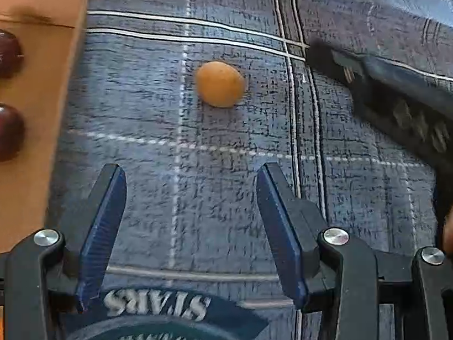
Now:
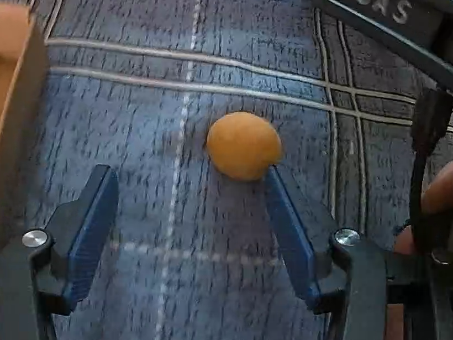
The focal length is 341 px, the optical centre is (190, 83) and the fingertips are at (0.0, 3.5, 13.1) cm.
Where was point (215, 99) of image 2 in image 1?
[205, 46]
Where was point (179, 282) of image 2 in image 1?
[188, 166]
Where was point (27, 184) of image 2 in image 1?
[78, 104]
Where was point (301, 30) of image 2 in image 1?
[263, 5]
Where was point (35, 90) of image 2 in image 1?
[82, 41]
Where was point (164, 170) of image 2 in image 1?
[174, 91]
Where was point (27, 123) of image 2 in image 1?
[79, 60]
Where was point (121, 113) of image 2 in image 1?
[142, 57]
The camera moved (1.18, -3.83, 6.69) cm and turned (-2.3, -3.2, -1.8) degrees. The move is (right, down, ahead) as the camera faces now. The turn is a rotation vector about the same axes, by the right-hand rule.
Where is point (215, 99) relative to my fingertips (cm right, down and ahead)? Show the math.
Same point in image 1: (205, 46)
Lens distortion: small
With the camera's turn undone = (205, 46) rotated by (2.3, 3.2, 1.8) degrees = (226, 33)
Disparity in y = 33 − 99 = -66 px
Pixels from centre = 33 − 83 = -50 px
Depth = (focal length × move down − pixels from centre × move ahead) ÷ disparity = (341 × (-3.83) − (-50) × 6.69) ÷ (-66) = (-1306.03 − (-334.5)) ÷ (-66) = -971.53 ÷ (-66) = 14.7 cm
Right of the camera = (x − centre x) × depth ÷ focal length = (215 − 190) × 14.7 ÷ 341 = 1.1 cm
Down from the camera = (y − centre y) × depth ÷ focal length = (99 − 83) × 14.7 ÷ 341 = 0.7 cm
Offset = (right, down, depth) − fingertips = (1.1, 0.7, 14.7) − (0.0, 3.5, 13.1) = (1.1, -2.8, 1.6) cm
Between the fingers? no
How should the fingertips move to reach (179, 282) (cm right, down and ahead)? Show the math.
Same point in image 1: (188, 166)
Lens distortion: too large to triangulate
Estimated depth ≈ 11.2 cm
Right of the camera ≈ -0.4 cm
Down from the camera ≈ 7.5 cm
Offset = (right, down, depth) − fingertips = (-0.4, 7.5, 11.2) − (0.0, 3.5, 13.1) = (-0.4, 4.0, -1.9) cm
Between the fingers? no
